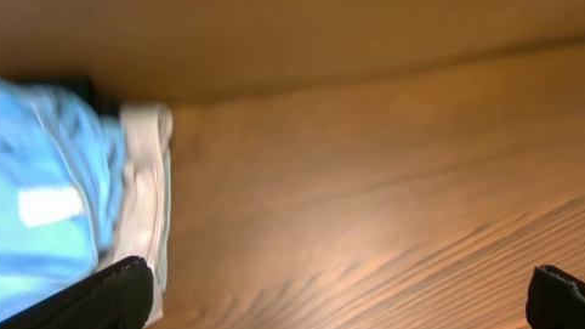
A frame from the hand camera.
Find: distance between gripper tips and the cloth near 38,149. Answer in mm. Just the number.
339
